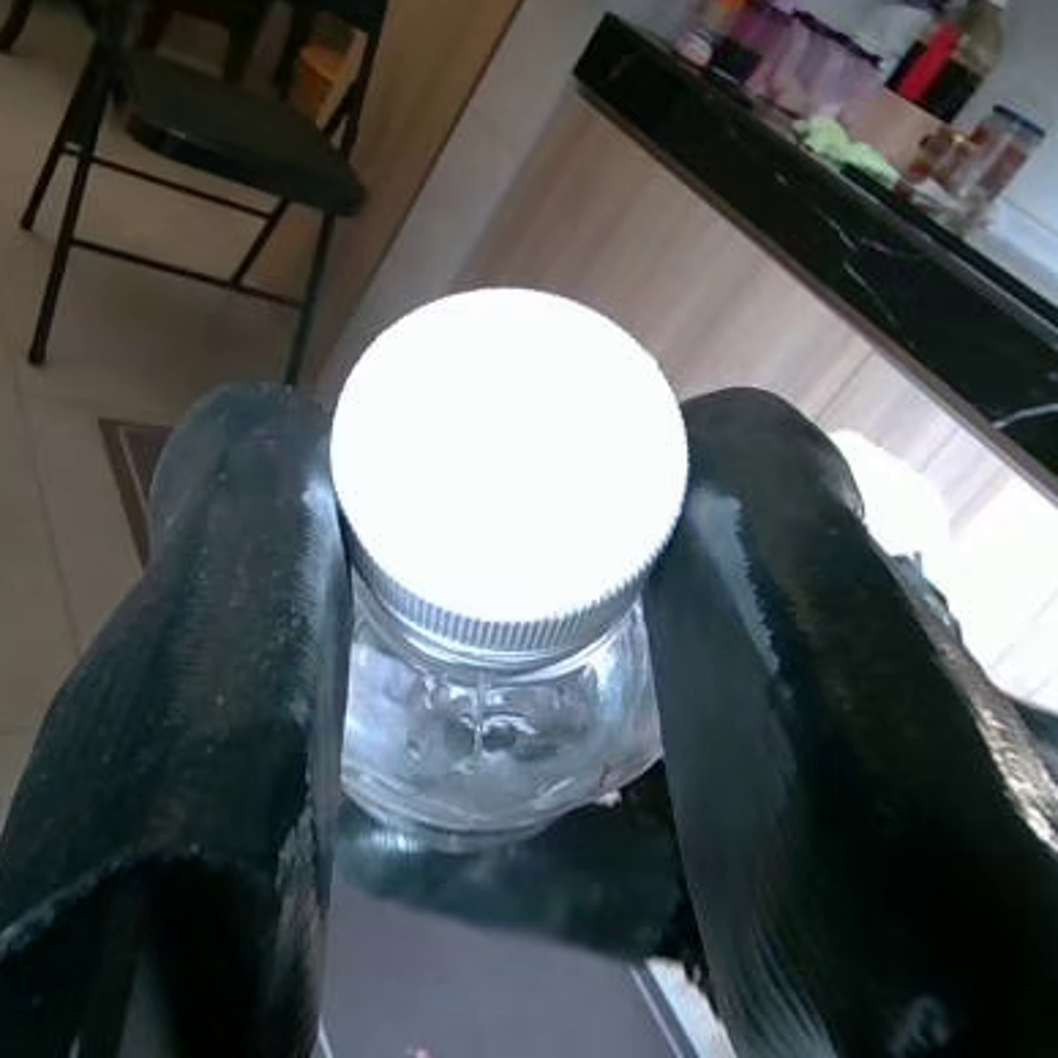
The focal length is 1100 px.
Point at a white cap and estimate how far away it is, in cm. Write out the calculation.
Location: (508, 445)
Endpoints: (334, 474), (685, 474)
Span in the image = 685 − 334 = 351 px
Actual span ≈ 2.6 cm
Distance from the camera = focal length × actual span / span in the image = 1100 × 2.6 / 351 = 8.1 cm
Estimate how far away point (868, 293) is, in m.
0.996
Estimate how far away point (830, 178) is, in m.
1.054
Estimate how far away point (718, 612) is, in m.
0.077
